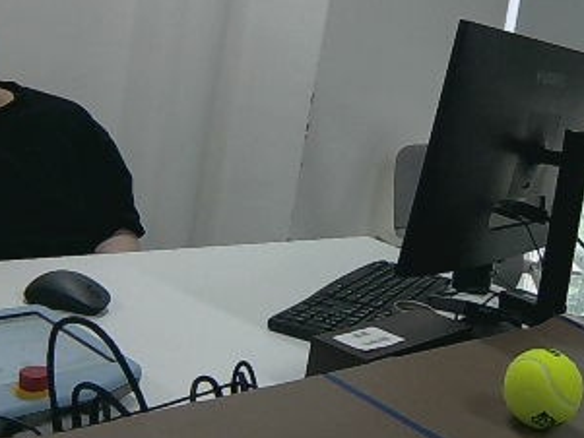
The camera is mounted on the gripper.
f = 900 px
What's the camera's distance to the surface at column 400, row 157?
1. 2.67 metres 2. 1.24 metres 3. 0.58 metres 4. 0.27 metres
1.
Is the person at pixel column 16, row 181 nearer to the camera than the monitor at pixel column 499, row 140, or the other way round?
1. the person 2. the monitor
2.
Which sits closer to the camera, the surface at column 247, row 2 or the white desk at pixel column 212, row 320, in this frame?
1. the surface at column 247, row 2 2. the white desk at pixel column 212, row 320
2.
What's the camera's distance to the surface at column 458, row 363?
1. 0.91 metres 2. 1.41 metres
1.
